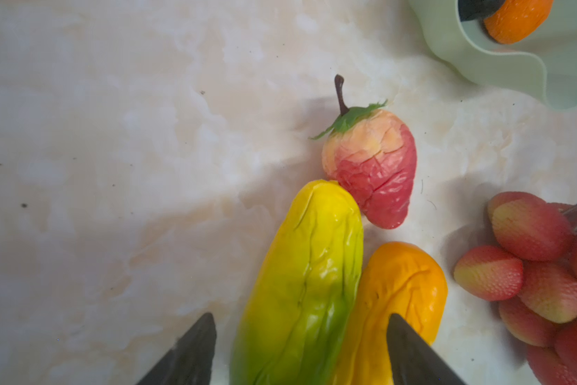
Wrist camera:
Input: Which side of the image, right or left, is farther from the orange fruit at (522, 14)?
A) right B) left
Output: B
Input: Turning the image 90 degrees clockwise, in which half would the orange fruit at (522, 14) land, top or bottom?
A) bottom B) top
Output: A
